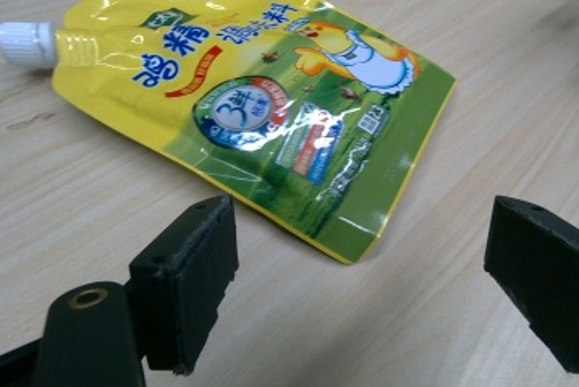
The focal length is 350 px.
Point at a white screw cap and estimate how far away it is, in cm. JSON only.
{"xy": [23, 41], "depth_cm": 16.3}
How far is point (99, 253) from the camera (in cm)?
13.9
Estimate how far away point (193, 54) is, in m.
0.18
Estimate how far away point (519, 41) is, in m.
0.26
